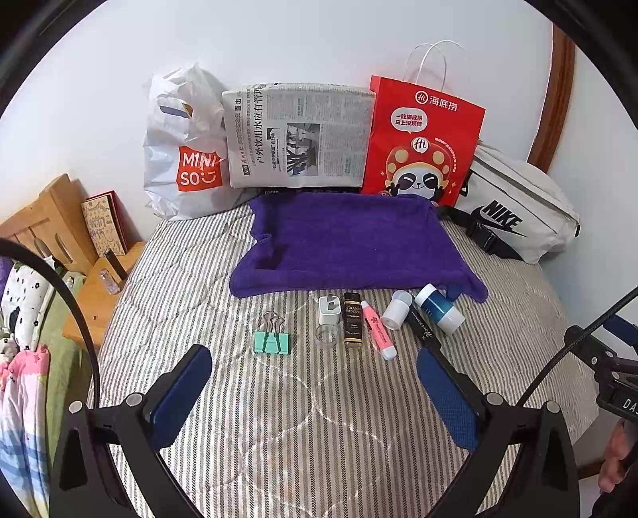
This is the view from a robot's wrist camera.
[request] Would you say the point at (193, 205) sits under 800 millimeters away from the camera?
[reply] Yes.
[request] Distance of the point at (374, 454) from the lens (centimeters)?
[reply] 20.4 centimeters.
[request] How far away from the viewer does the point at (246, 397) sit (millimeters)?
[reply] 244 millimeters.
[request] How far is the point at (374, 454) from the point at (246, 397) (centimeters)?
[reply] 15.5 centimeters.
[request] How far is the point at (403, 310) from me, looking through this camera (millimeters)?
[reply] 297 millimeters.
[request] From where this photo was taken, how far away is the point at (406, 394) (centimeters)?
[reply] 25.0 centimeters.
